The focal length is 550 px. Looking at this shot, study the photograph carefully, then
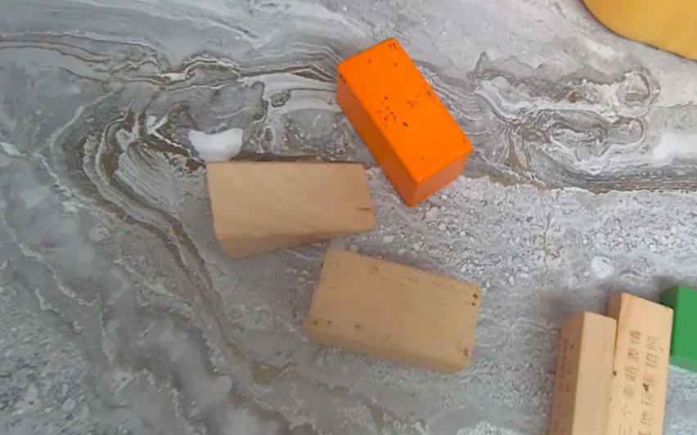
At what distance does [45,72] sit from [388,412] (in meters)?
0.194

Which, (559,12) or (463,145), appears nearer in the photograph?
(463,145)

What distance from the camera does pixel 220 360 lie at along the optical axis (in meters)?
0.227

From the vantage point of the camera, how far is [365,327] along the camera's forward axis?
7.87 inches

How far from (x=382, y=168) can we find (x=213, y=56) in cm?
9.1

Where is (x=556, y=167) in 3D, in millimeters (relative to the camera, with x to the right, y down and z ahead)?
(101, -23, 253)

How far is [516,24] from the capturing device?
0.912 feet

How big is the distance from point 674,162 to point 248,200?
20.6 cm

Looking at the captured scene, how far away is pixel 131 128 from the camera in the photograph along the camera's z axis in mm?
256

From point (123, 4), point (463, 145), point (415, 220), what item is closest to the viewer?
point (463, 145)

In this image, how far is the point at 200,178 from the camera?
249 mm

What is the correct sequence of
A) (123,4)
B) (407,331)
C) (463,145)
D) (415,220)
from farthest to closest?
1. (123,4)
2. (415,220)
3. (463,145)
4. (407,331)

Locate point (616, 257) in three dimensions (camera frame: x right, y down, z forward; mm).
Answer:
(125, 18, 238)

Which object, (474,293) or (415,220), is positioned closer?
(474,293)

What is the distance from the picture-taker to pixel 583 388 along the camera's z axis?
19.7cm

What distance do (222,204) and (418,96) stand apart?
8.6cm

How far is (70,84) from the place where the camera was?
262mm

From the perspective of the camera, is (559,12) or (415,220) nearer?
(415,220)

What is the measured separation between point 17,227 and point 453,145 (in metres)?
0.167

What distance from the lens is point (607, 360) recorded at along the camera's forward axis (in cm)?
20.0

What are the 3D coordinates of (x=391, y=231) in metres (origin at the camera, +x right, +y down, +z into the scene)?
(0.020, 0.006, 0.242)

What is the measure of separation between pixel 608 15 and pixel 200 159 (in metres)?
0.209

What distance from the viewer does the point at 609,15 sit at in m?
0.265
